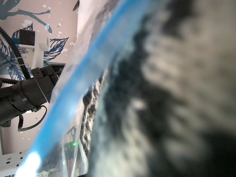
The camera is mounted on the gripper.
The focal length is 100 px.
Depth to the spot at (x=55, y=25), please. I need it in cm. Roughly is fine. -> 52
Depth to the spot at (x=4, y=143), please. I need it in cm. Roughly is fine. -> 57
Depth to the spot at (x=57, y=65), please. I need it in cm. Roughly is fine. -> 18
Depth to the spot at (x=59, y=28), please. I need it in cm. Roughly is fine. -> 53
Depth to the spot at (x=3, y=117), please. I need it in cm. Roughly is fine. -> 16
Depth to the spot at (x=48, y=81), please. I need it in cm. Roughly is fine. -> 17
